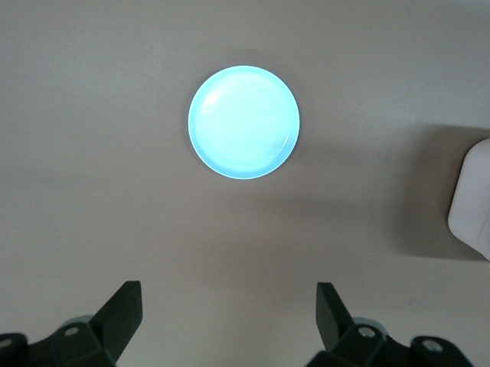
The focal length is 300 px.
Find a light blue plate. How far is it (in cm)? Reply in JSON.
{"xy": [243, 114], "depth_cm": 50.1}
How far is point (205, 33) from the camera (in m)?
0.47
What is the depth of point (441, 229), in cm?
57.7
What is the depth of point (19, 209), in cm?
52.9
